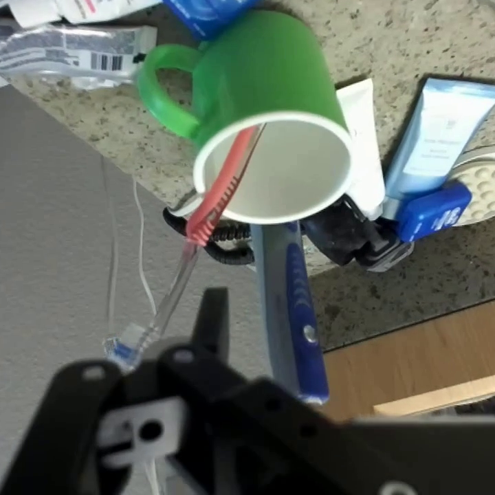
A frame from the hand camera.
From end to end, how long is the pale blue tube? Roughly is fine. 0.11 metres
